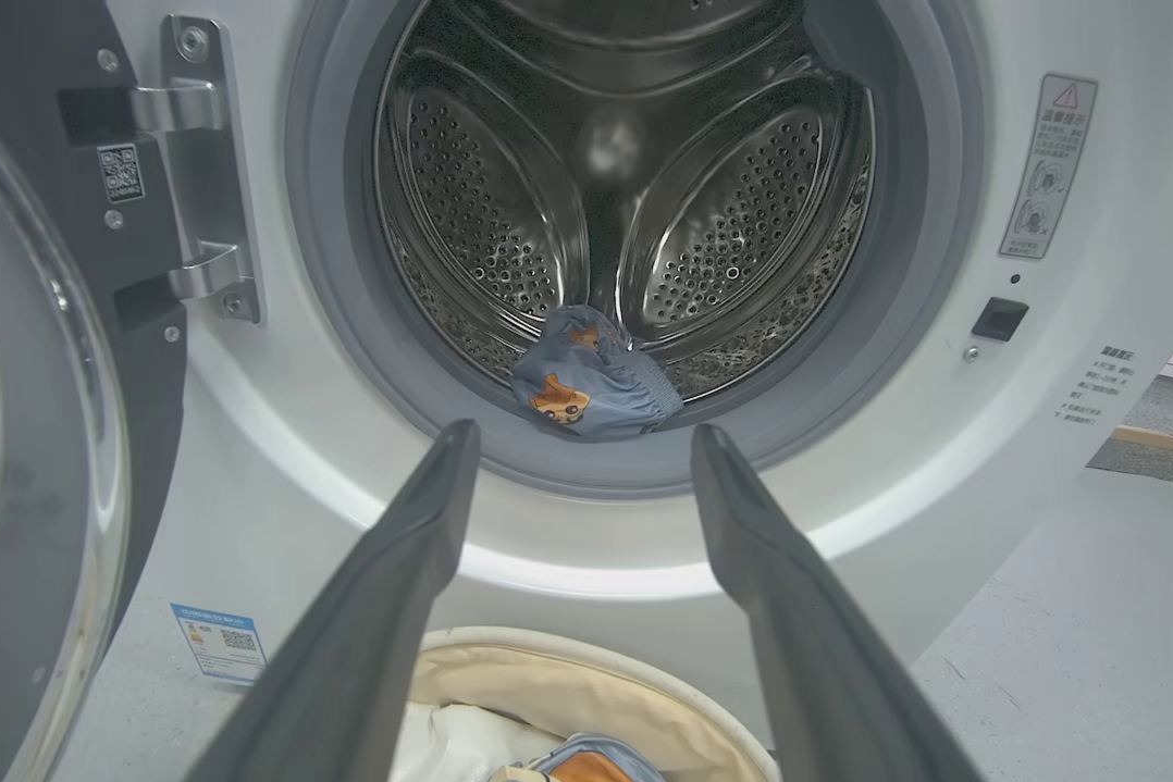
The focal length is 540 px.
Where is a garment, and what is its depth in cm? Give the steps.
Pixel: (591, 376)
Edge pixels: (533, 344), (649, 429)
Apparent span = √((649 - 533)² + (429 - 344)²) = 144 px
Real span ≈ 11.1 cm
Distance from the camera = focal length × real span / apparent span = 540 × 11.1 / 144 = 41.6 cm
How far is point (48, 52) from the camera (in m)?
0.166
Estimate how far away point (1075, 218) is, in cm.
25.2
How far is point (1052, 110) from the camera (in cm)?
22.8
